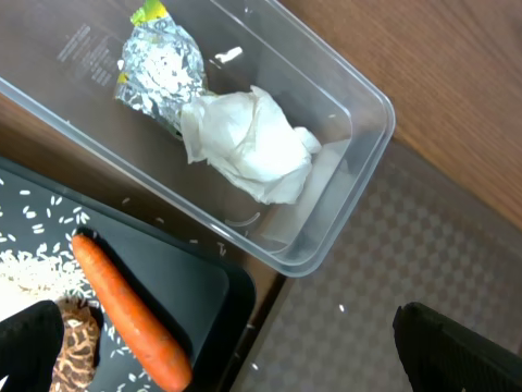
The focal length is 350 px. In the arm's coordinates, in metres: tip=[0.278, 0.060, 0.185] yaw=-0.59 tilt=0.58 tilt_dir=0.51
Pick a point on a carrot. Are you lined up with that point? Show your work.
Carrot: at (158, 352)
Spot straight below the gripper: (161, 250)
Error right in the picture ≈ -0.004 m
Error up in the picture ≈ -0.070 m
Picture right, in the arm's axes = (cos(yaw), sin(yaw)) = (cos(-0.59), sin(-0.59)) = (0.831, -0.556)
Picture up, in the arm's axes = (-sin(yaw), cos(yaw)) = (0.556, 0.831)
Move = error right × picture right + error up × picture up = -0.004 × (0.831, -0.556) + (-0.070) × (0.556, 0.831) = (-0.042, -0.056) m
Target = tip + move = (0.278, 0.060) + (-0.042, -0.056) = (0.236, 0.004) m
Distance to move = √((-0.042)² + (-0.056)²) = 0.070 m
Lined up (within 0.02 m)? 0.070 ≥ 0.02, so no
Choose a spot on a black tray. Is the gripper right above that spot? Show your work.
Black tray: at (197, 290)
Spot straight below the gripper: (161, 250)
Error right in the picture ≈ 0.029 m
Error up in the picture ≈ -0.032 m
Picture right, in the arm's axes = (cos(yaw), sin(yaw)) = (cos(-0.59), sin(-0.59)) = (0.831, -0.556)
Picture up, in the arm's axes = (-sin(yaw), cos(yaw)) = (0.556, 0.831)
Move = error right × picture right + error up × picture up = 0.029 × (0.831, -0.556) + (-0.032) × (0.556, 0.831) = (0.006, -0.043) m
Target = tip + move = (0.278, 0.060) + (0.006, -0.043) = (0.284, 0.017) m
Distance to move = √(0.006² + (-0.043)²) = 0.043 m
Lined up (within 0.02 m)? 0.043 ≥ 0.02, so no
